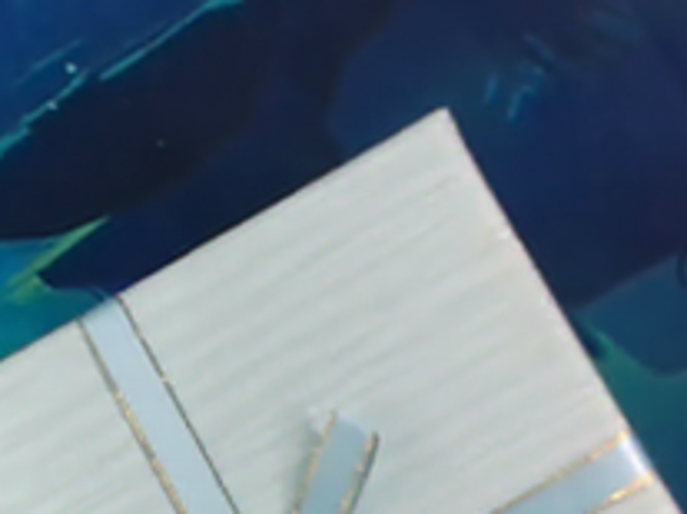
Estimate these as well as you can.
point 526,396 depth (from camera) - 28.0 cm.
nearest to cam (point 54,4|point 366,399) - Point 366,399.
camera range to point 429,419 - 27.2 cm.
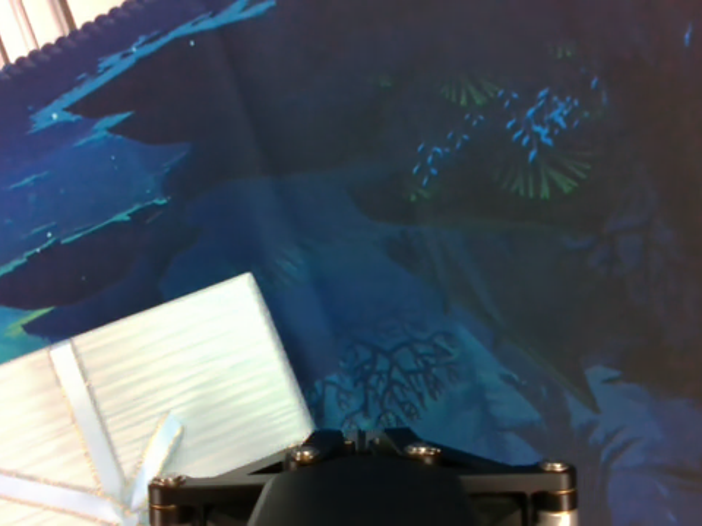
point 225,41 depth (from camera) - 32.3 cm.
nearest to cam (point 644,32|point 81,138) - Point 644,32.
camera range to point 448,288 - 30.8 cm.
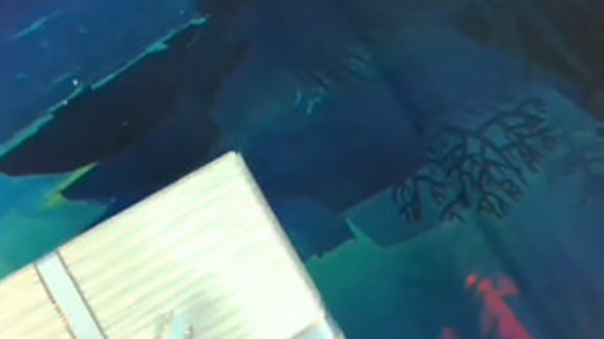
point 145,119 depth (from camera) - 37.7 cm.
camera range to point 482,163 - 37.6 cm.
